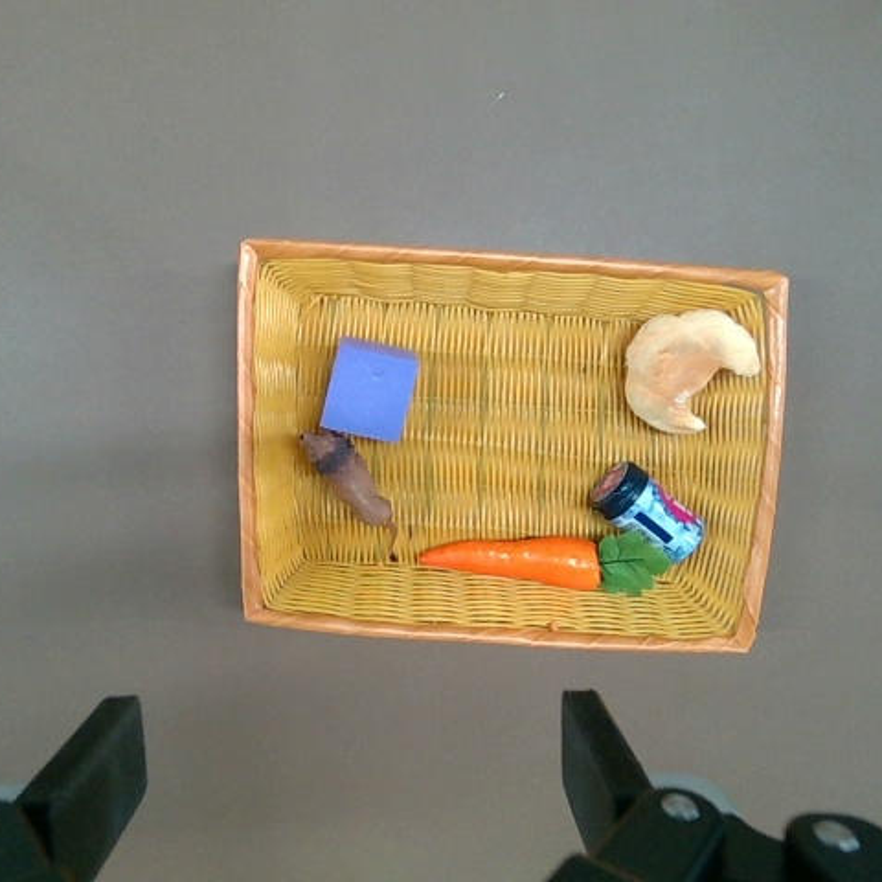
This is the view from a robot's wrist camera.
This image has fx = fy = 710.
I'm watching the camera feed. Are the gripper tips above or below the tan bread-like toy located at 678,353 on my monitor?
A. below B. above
A. below
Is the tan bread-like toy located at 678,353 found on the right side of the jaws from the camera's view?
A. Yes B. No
A. Yes
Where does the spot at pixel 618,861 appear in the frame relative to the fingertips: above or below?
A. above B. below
B. below
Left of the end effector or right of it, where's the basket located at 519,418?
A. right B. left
A. right
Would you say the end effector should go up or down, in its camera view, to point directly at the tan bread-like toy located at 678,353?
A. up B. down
A. up
